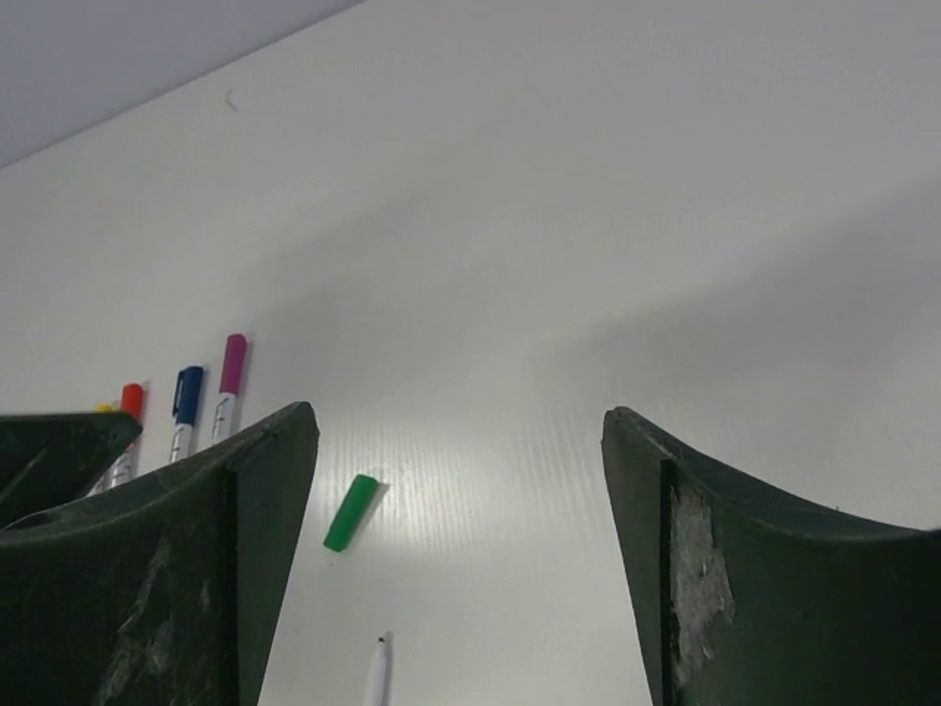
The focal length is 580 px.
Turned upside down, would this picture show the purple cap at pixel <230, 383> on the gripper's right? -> yes
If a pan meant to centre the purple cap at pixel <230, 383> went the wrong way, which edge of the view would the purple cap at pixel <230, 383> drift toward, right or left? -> left
